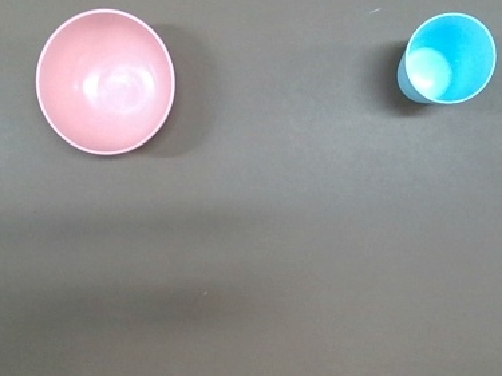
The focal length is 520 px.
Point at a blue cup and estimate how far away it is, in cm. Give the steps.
Pixel: (446, 67)
Endpoints: (447, 14), (447, 103)
Apparent size = 103 − 14 = 89 px
Real size ≈ 8.4 cm
Distance = focal length × real size / apparent size = 520 × 8.4 / 89 = 49.1 cm
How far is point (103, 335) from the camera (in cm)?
57.4
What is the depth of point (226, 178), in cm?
54.4
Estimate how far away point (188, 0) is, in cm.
52.5
